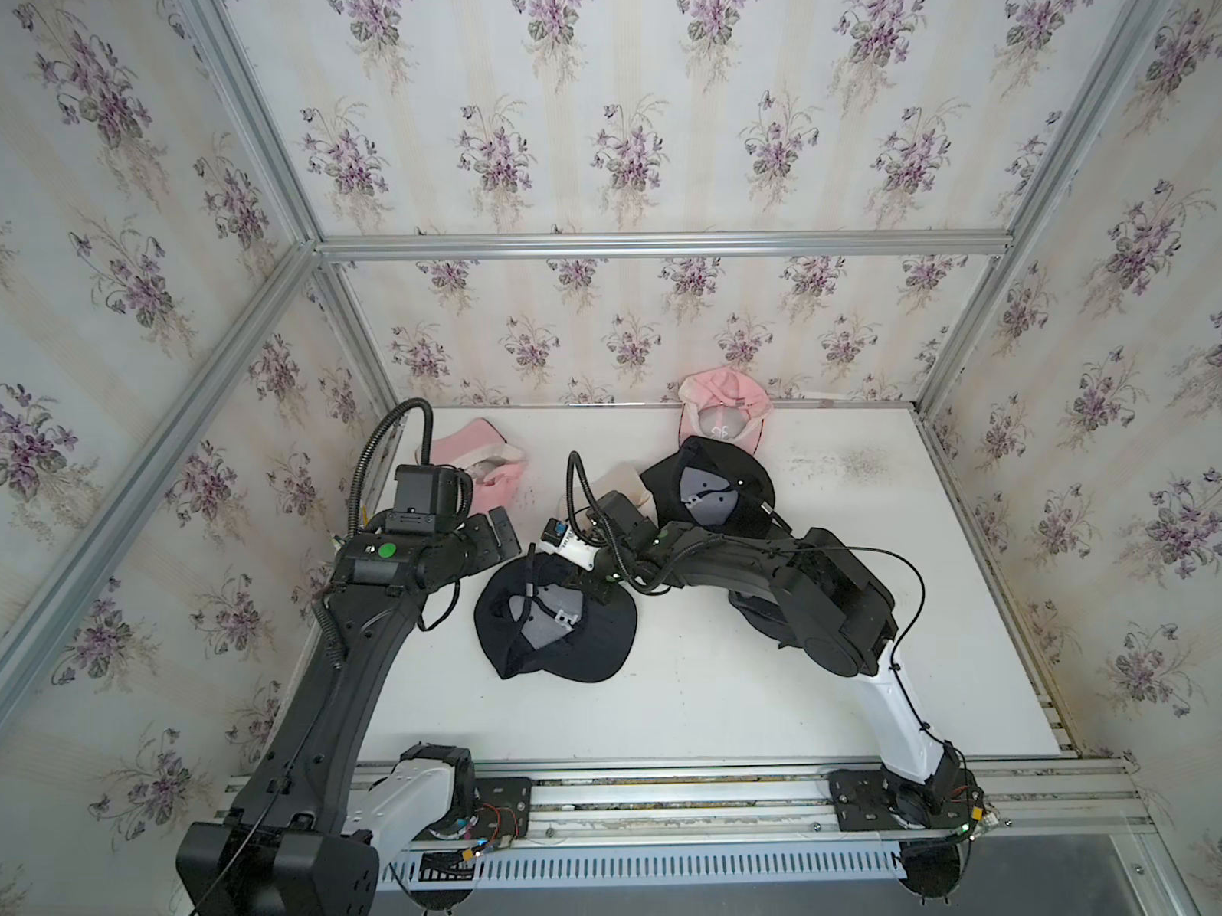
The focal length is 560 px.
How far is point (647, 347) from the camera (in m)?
1.183
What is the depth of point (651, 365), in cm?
121.4
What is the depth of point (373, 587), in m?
0.487
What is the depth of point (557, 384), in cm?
123.8
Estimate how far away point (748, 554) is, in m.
0.622
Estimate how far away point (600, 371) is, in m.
1.226
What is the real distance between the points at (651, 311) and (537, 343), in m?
0.247
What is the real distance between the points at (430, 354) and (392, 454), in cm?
22.2
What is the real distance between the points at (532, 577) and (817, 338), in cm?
75.3
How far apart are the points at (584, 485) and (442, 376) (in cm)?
62.7
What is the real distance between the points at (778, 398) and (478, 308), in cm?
68.2
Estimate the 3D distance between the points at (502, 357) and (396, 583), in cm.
76.7
